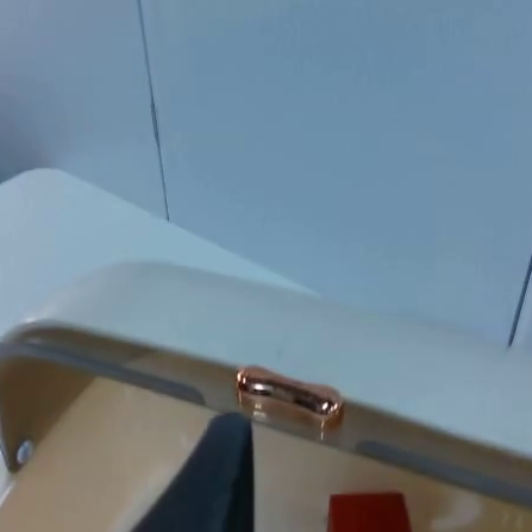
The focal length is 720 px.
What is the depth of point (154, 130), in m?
0.756
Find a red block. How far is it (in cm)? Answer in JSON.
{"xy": [374, 511], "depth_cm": 50.0}
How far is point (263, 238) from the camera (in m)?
0.738
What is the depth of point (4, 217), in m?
0.833
